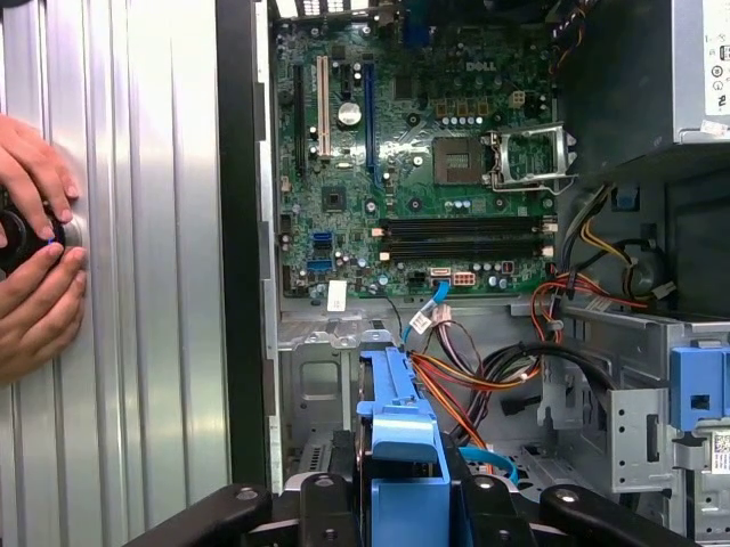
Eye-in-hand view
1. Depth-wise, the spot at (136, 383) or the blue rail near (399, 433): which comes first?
The blue rail near (399, 433)
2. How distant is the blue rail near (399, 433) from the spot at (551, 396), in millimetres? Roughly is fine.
~282 millimetres
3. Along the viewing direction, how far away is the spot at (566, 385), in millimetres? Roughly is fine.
~363 millimetres
